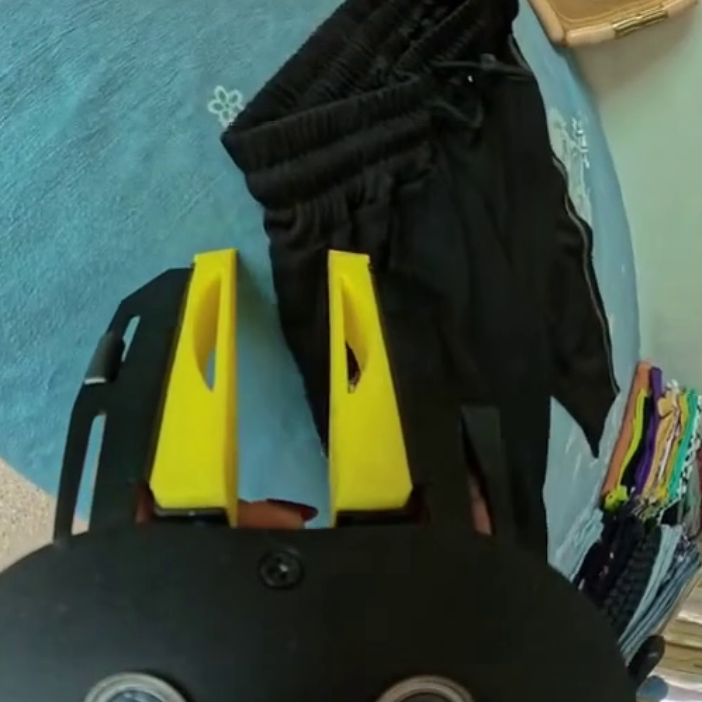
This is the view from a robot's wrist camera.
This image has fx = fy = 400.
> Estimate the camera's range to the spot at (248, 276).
17.1 cm
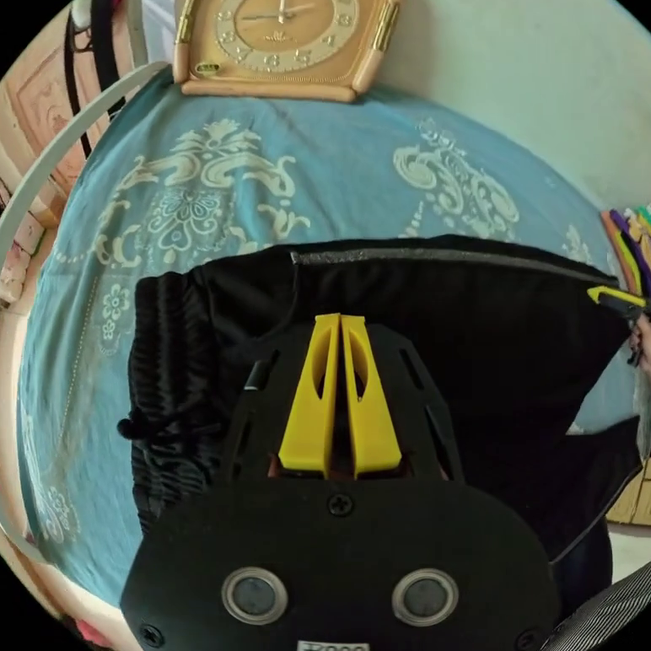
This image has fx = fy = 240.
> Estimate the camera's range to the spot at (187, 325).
14.1 cm
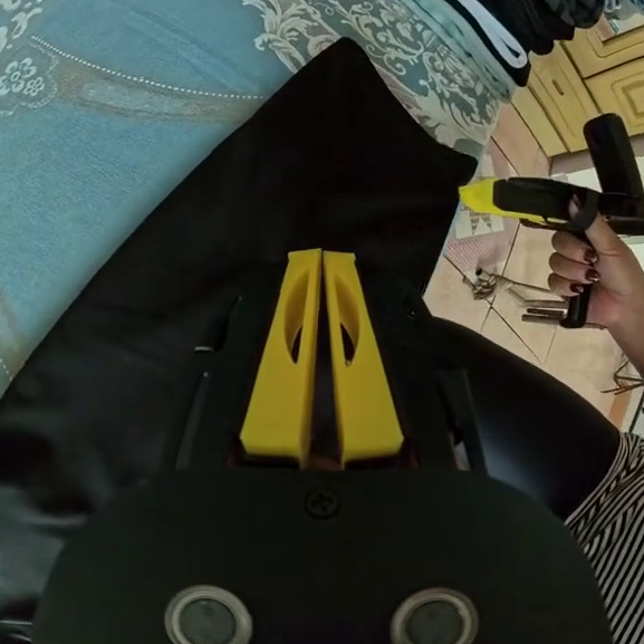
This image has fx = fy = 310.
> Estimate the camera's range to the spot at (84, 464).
14.7 cm
